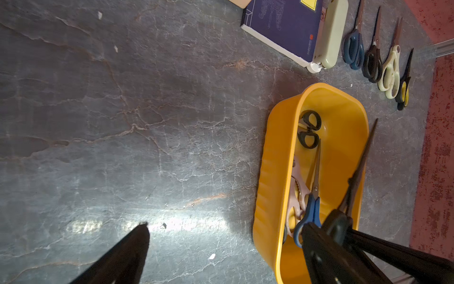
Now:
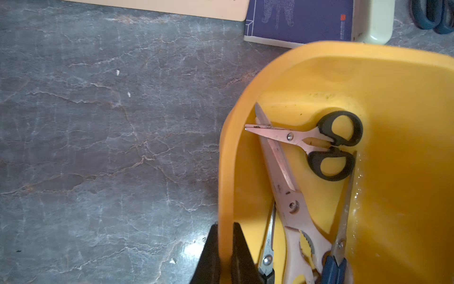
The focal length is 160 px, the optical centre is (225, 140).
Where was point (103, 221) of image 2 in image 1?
[81, 193]
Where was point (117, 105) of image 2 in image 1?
[99, 59]
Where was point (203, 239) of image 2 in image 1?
[192, 205]
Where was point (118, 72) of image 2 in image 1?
[100, 14]
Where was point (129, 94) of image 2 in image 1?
[116, 49]
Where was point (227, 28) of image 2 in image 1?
[228, 10]
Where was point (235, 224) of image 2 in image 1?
moved
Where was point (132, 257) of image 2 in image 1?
[118, 227]
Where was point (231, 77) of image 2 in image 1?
[227, 61]
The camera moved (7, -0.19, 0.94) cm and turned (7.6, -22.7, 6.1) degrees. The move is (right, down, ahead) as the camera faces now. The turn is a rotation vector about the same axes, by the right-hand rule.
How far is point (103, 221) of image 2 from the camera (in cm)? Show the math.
Match in image 1: (81, 193)
Lens distortion: small, but non-square pixels can throw off triangulation
Depth ≈ 17.4 cm
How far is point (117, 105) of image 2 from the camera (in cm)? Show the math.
Match in image 1: (99, 59)
Lens distortion: small
Corrected for the turn = (99, 59) rotated by (-7.6, 22.7, -6.1) degrees = (179, 104)
Shift in x = 179 - 117 = 62 px
Pixels from centre = 179 - 225 = -46 px
Depth = (focal length * move right - pixels from centre * move ahead) / shift = (160 * 7 - (-46) * 0.94) / 62 = (1120 - (-43.24)) / 62 = 1163.24 / 62 = 18.8 cm
